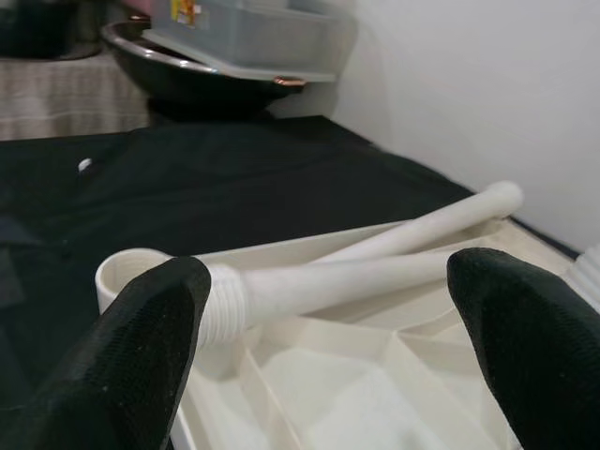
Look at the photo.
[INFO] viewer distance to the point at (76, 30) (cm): 73
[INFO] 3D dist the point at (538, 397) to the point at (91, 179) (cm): 44
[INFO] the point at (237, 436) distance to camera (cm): 22
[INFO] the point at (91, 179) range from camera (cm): 40
